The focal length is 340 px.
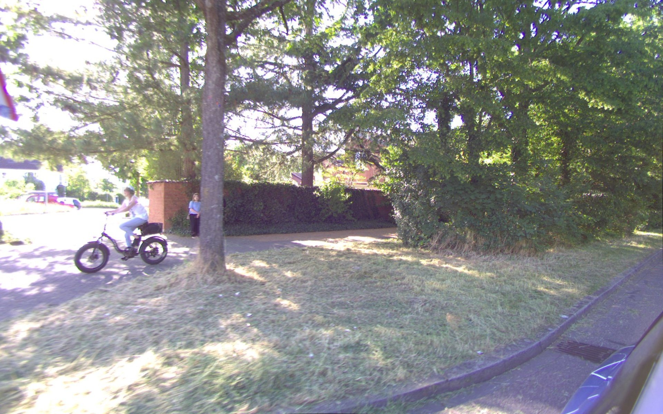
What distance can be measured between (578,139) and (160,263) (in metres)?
14.0

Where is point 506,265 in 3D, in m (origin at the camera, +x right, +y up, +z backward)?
(3.93, -1.31, -7.51)

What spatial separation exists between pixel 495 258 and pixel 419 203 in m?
2.45

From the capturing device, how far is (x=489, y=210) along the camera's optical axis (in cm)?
857

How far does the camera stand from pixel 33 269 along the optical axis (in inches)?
271

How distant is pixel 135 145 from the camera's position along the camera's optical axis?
995cm

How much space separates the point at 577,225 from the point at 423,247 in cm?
595

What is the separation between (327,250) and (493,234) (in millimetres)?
4256

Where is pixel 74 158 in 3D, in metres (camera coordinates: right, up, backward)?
(-8.13, 1.40, -11.05)

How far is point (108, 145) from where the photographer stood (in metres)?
9.99

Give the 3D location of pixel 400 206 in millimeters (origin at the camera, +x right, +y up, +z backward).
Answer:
(2215, -84, -10314)

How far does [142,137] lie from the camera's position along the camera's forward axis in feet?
32.3

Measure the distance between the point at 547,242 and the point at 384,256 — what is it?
5938 mm

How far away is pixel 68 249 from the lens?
29.9ft

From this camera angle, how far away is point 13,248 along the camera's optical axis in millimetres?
9207

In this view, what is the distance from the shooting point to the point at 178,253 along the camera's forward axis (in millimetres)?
5024

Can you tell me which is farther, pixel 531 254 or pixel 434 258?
pixel 531 254

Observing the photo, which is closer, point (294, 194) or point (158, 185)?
point (158, 185)

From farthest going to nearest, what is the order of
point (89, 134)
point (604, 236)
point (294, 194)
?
point (294, 194), point (604, 236), point (89, 134)

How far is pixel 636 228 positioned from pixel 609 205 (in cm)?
647

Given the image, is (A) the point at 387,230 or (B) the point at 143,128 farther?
(A) the point at 387,230

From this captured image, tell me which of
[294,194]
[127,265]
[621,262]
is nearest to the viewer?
[127,265]

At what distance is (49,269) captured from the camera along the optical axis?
6941 mm
